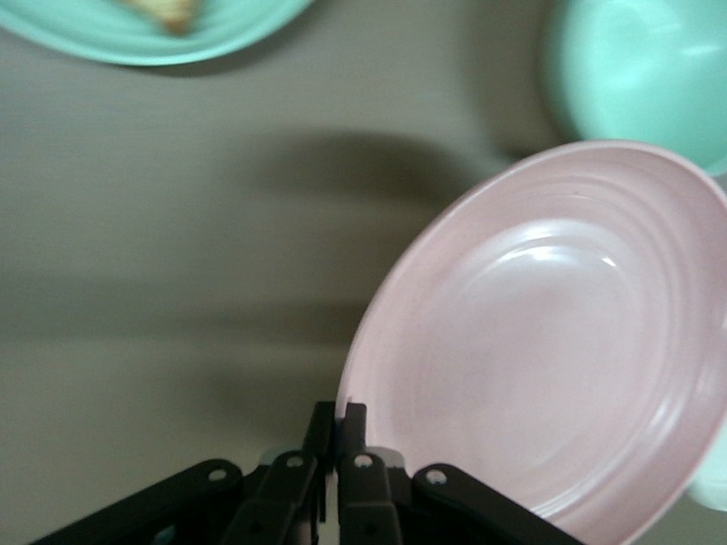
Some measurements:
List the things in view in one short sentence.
A black gripper, a pink plate, a mint green plate with a piece of something brownish on it, and other mint green dishware are in view on a greyish surface.
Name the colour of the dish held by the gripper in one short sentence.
The dish held by the gripper is pale pink.
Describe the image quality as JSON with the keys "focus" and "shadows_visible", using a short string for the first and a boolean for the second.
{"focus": "slightly soft", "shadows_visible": true}
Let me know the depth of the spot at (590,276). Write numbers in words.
one hundred ninety-three millimetres
